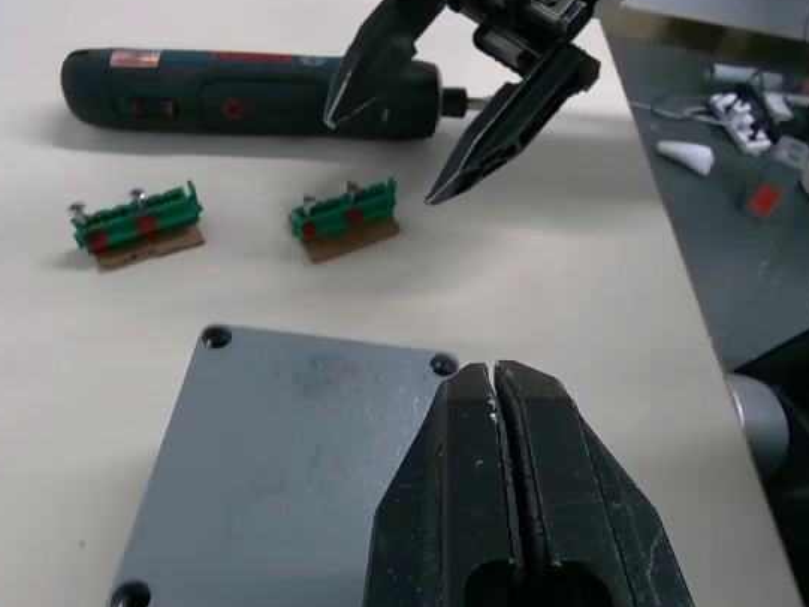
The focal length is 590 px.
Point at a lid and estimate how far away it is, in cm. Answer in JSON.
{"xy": [278, 488], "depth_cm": 13.3}
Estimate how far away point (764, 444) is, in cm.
33.6
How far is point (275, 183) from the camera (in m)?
0.270
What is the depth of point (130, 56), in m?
0.257
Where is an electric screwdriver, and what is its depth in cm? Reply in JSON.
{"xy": [242, 96], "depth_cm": 26.4}
